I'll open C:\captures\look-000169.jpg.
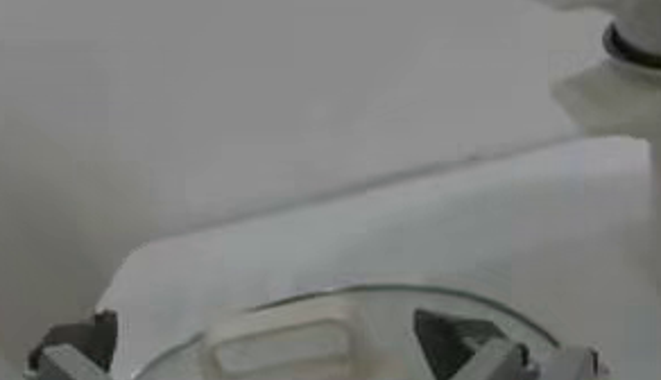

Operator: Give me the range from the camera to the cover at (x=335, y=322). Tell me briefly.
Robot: Depth: 373mm.
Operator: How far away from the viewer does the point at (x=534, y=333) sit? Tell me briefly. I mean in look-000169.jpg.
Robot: 438mm from the camera.
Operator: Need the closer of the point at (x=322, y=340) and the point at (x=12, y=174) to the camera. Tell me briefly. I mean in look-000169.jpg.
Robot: I'd say the point at (x=322, y=340).
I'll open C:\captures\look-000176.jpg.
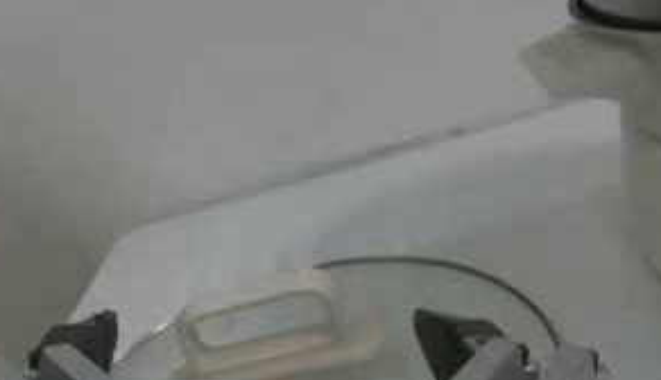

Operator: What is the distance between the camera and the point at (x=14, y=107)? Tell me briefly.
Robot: 714mm from the camera.
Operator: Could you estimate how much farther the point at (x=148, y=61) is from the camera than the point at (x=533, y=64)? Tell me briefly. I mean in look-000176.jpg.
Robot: The gap is 305mm.
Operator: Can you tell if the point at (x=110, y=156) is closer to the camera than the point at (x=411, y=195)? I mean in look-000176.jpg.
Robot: No
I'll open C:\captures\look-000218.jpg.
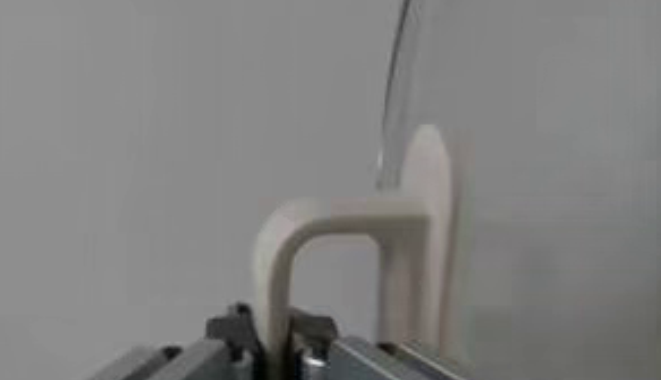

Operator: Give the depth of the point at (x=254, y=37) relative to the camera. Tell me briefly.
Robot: 567mm, roughly.
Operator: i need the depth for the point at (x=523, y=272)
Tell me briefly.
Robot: The point at (x=523, y=272) sits about 645mm away.
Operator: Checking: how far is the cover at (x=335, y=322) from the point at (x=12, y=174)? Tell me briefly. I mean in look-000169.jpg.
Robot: That's roughly 496mm.
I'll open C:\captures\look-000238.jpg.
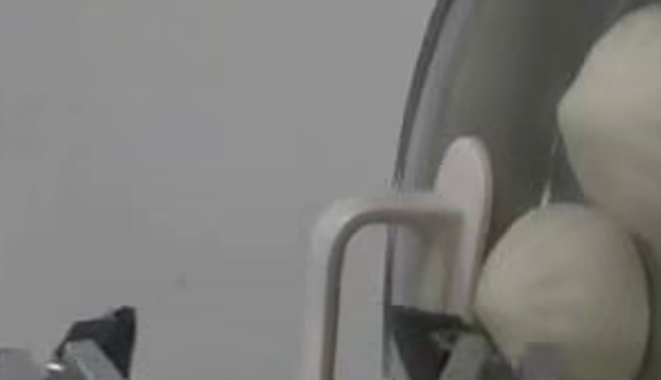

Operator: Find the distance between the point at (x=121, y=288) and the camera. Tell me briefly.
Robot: Roughly 530mm from the viewpoint.
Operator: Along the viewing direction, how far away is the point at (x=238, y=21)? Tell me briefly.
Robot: I'd estimate 521mm.
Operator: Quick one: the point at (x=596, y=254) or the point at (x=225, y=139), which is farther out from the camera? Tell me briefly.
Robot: The point at (x=225, y=139) is further away.
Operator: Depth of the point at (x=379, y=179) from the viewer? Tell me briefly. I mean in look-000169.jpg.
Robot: 725mm from the camera.
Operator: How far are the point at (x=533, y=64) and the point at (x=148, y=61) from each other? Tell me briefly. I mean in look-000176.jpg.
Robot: Looks like 417mm.
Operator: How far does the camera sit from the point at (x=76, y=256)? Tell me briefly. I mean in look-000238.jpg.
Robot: Roughly 521mm.
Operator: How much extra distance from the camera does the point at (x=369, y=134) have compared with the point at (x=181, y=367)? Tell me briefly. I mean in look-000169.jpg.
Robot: 227mm behind.
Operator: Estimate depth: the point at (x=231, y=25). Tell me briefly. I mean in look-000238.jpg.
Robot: Somewhere near 520mm.
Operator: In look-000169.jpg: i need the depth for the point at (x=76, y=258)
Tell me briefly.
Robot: Roughly 761mm.
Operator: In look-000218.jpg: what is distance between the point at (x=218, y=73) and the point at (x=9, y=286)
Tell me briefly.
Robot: Straight line: 285mm.
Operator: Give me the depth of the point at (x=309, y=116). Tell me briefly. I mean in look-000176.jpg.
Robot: It's roughly 714mm from the lens.
